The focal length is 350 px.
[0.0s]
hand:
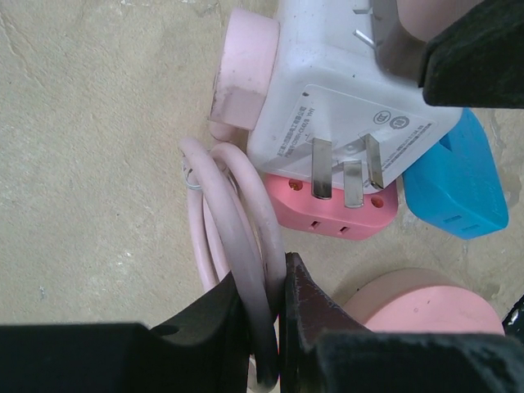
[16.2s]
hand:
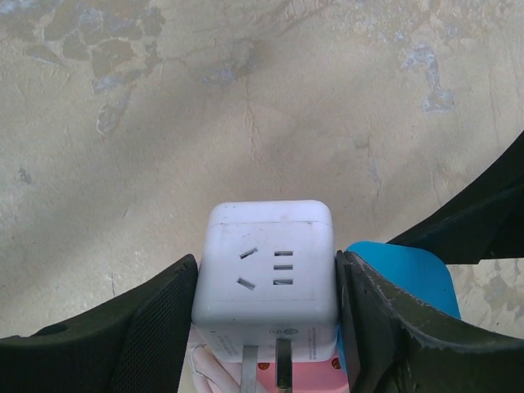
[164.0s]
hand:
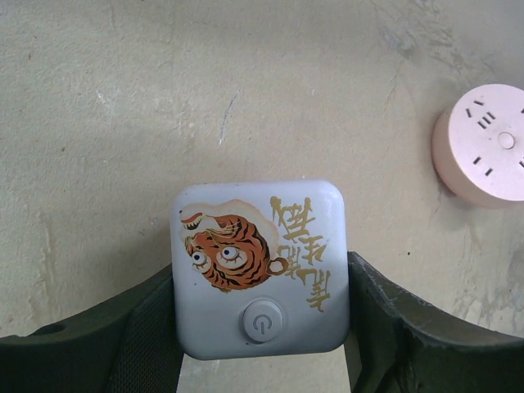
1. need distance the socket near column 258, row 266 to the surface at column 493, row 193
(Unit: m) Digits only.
0.238
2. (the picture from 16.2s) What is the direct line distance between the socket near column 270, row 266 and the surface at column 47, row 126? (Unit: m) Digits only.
0.183
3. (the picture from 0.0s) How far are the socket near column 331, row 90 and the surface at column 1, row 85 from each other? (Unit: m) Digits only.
0.148
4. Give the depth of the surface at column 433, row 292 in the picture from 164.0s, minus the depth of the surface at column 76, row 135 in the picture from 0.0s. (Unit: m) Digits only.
0.108
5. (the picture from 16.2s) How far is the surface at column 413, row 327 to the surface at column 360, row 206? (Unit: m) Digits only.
0.194
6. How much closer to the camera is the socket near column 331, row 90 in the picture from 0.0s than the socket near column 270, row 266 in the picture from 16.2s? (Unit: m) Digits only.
0.044
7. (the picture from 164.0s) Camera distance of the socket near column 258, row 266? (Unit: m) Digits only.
0.105
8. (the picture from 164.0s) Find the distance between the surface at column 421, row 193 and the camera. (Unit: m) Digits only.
0.279
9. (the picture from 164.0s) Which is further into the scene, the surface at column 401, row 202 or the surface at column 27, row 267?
surface at column 401, row 202
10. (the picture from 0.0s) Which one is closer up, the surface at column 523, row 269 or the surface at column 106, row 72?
surface at column 106, row 72
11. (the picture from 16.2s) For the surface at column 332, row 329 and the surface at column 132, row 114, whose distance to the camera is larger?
surface at column 132, row 114
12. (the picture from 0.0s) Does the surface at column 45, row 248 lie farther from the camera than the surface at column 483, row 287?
No.
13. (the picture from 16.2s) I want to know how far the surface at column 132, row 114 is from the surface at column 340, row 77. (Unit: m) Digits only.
0.151
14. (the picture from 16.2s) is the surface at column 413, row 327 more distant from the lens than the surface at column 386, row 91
No.
